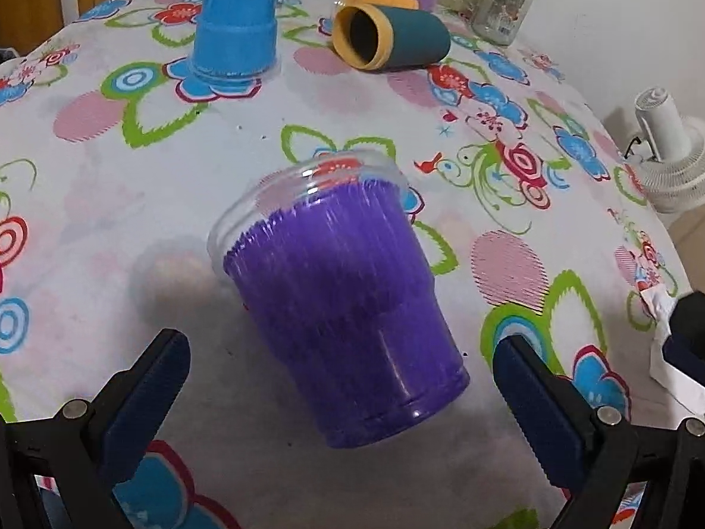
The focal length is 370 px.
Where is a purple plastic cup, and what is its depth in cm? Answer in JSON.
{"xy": [348, 306], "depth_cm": 9.8}
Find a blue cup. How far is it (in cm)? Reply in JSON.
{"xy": [235, 27], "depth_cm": 21.6}
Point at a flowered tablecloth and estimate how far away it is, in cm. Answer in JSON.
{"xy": [98, 181], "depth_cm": 17.0}
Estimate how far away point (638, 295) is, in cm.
21.5
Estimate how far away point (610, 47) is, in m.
0.565
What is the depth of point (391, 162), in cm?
22.9
